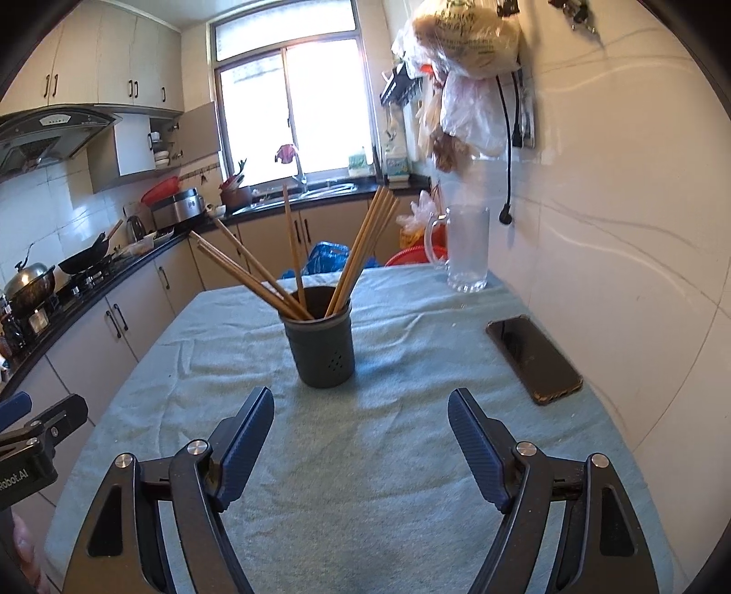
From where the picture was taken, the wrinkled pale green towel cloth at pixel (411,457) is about 24.0 cm away.
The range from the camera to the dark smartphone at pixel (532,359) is 31.4 cm.
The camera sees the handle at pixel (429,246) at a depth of 52.6 cm.
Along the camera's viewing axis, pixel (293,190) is 179.5 cm out.
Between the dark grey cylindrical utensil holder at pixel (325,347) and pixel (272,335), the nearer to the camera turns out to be the dark grey cylindrical utensil holder at pixel (325,347).
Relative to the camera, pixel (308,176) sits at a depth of 183.6 cm.
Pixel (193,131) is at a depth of 149.7 cm.
